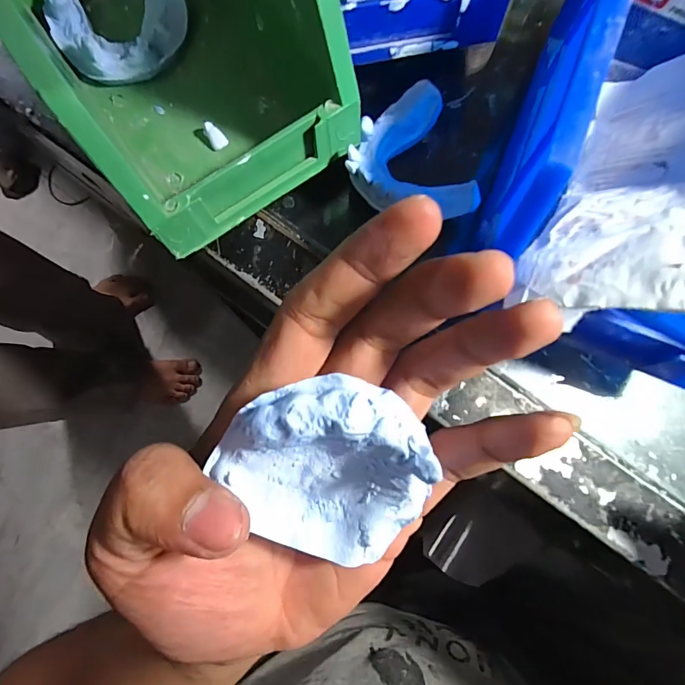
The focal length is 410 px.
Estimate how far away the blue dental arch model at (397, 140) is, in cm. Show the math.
Edge pixels: (413, 85), (465, 215)
Physical size: about 6.5 cm
Size in pixels = sqrt((465 - 413)^2 + (215 - 85)^2) = 140 px
Depth = focal length * physical size / size in pixels = 410 * 6.5 / 140 = 19.0 cm
